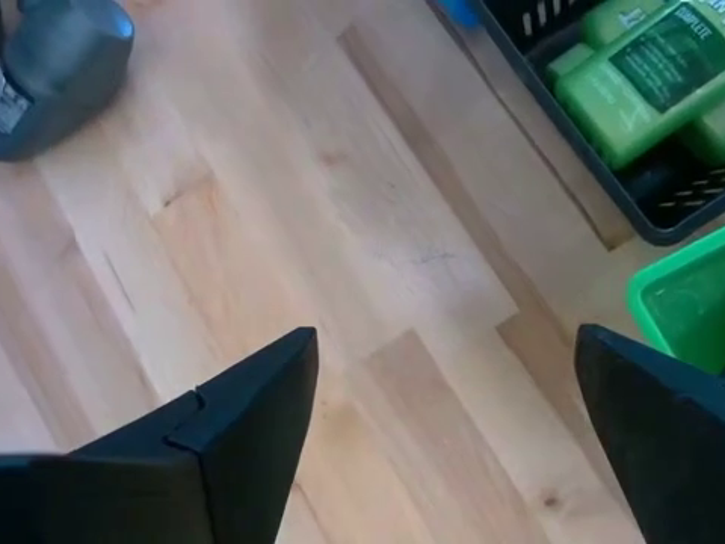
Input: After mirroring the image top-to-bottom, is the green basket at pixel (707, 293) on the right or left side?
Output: right
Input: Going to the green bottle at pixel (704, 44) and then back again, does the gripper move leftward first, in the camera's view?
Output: no
